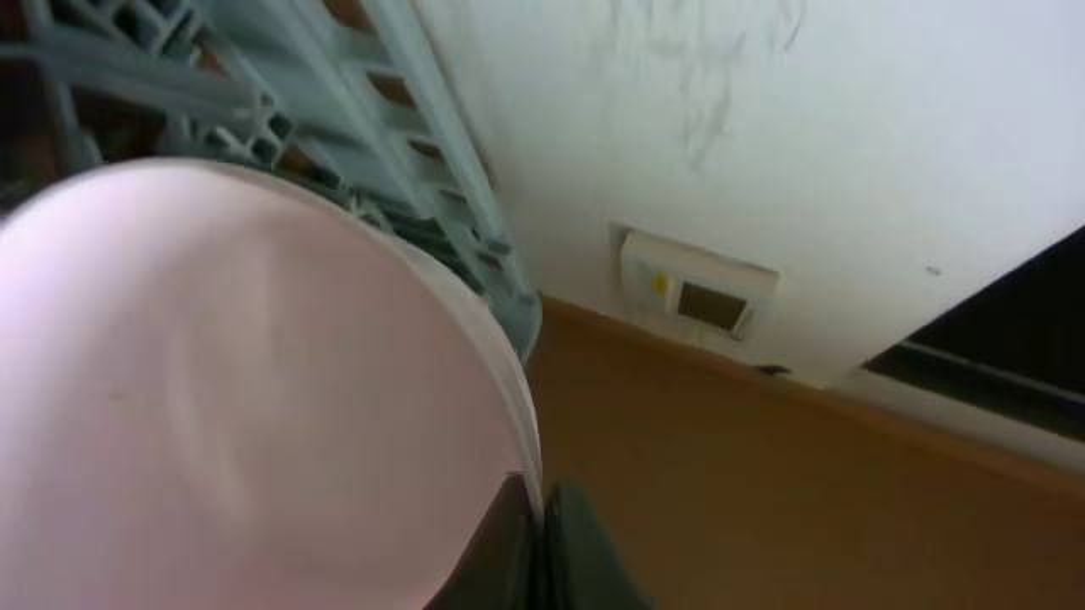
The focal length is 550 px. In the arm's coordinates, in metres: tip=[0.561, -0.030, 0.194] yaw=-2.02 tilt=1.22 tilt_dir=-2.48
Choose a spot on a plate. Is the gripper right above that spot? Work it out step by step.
Plate: pixel (221, 373)
Going straight down, the gripper lands at: (136, 339)
Error right in the picture: about 0.006 m
Error up in the picture: about -0.016 m
Picture right, in the arm's axes = (cos(yaw), sin(yaw)) = (cos(-2.02), sin(-2.02)) = (-0.434, -0.901)
Picture up, in the arm's axes = (-sin(yaw), cos(yaw)) = (0.901, -0.434)
Move = error right * picture right + error up * picture up = 0.006 * (-0.434, -0.901) + (-0.016) * (0.901, -0.434) = (-0.017, 0.002) m
Goal = tip + move = (0.561, -0.030) + (-0.017, 0.002) = (0.544, -0.028) m
Distance to move = sqrt((-0.017)^2 + 0.002^2) = 0.017 m
Lined up (within 0.02 m)? 0.017 < 0.02, so yes
